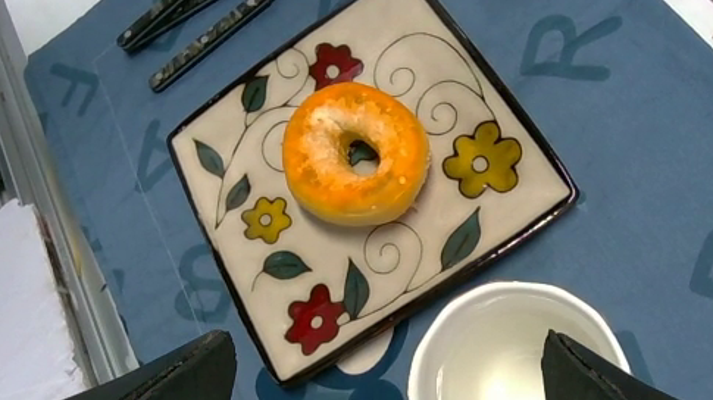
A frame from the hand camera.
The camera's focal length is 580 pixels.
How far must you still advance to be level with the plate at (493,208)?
~167 mm
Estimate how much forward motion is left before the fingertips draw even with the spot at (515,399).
~37 mm
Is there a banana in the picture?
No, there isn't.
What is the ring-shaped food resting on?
It is resting on a square plate decorated with flowers and leaves.
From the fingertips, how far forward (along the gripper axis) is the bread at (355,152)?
~213 mm
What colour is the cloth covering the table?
The cloth is blue.
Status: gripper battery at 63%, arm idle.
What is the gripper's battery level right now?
The gripper's battery is at 63%.
